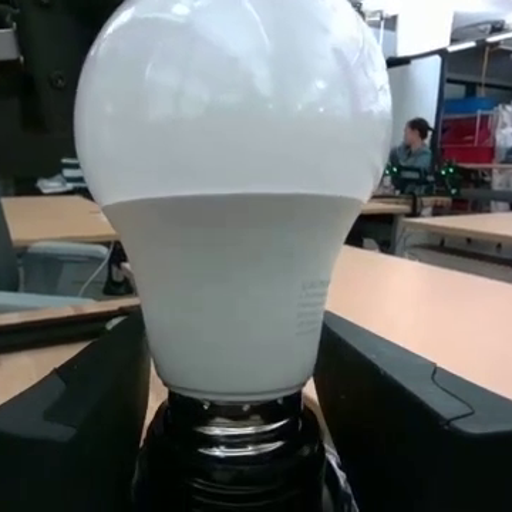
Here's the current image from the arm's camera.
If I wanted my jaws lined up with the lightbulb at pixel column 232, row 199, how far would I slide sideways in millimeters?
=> For the lightbulb at pixel column 232, row 199: 5 millimeters to the left.
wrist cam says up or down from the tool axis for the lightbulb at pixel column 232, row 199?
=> In the picture, up.
